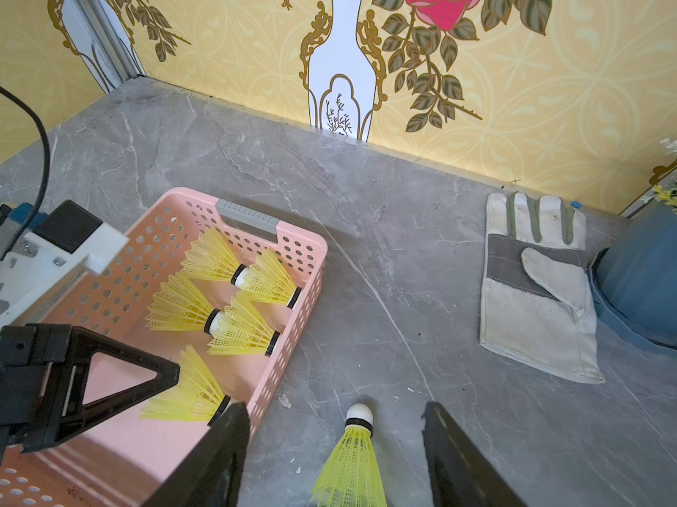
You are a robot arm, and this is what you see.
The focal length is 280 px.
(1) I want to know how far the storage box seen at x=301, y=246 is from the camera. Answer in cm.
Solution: Around 31.2 centimetres.
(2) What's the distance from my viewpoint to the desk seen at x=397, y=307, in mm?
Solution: That's 359 millimetres.
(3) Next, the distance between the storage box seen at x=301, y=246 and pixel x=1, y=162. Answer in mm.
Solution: Estimated: 586 millimetres.
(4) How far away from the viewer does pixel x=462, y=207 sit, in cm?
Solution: Roughly 46.1 centimetres.
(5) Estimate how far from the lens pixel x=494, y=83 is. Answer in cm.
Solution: Estimated at 41.4 centimetres.
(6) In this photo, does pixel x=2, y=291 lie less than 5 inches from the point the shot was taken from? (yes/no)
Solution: no
